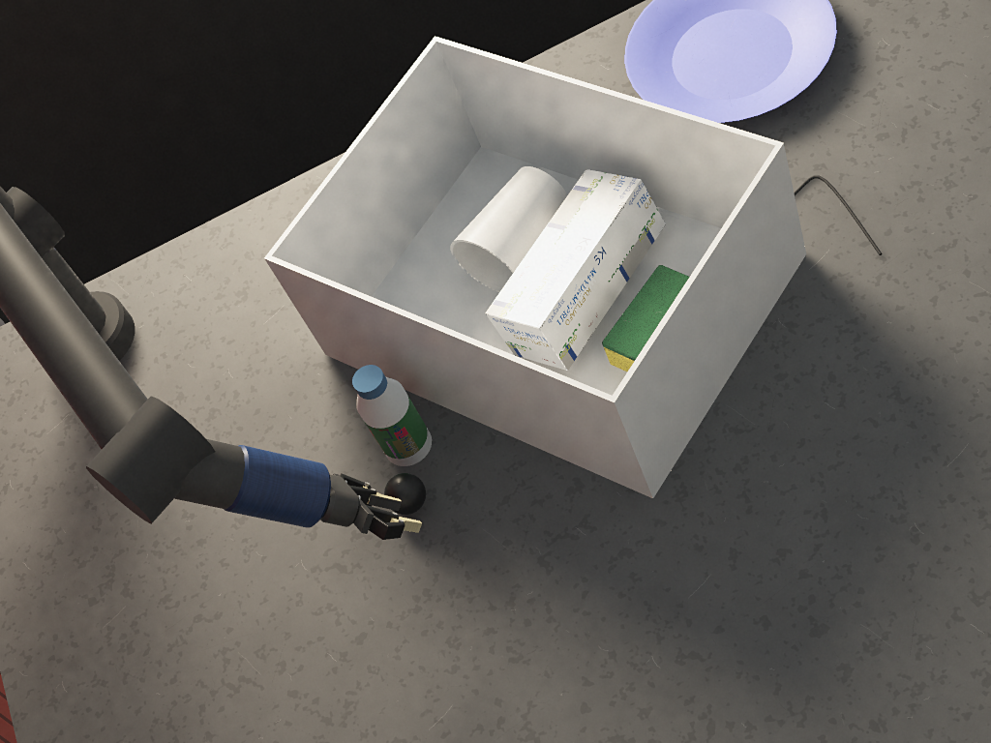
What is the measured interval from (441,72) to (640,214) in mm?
260

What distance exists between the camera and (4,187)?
2253 mm

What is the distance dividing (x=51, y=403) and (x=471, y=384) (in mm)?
514

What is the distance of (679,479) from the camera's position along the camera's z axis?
1589 mm

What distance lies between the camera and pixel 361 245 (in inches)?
69.25

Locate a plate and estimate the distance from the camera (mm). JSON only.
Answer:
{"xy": [728, 54], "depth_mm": 1852}

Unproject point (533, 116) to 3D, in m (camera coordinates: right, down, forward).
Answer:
(0.039, -0.261, 1.758)

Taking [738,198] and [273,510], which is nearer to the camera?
[273,510]

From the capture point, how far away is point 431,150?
1.80 m

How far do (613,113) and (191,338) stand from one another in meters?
0.52

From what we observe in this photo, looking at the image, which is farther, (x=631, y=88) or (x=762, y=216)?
(x=631, y=88)

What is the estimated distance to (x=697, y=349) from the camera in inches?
61.11

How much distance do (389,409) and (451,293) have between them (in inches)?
8.41

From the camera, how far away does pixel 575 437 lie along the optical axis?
157.0 cm

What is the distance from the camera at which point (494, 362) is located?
60.23 inches

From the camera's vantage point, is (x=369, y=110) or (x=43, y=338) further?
(x=369, y=110)

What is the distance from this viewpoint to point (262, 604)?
1.64 meters

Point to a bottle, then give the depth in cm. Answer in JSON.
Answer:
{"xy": [391, 417], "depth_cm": 161.0}

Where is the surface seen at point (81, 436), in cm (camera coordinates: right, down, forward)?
(-43.5, 6.9, 181.1)
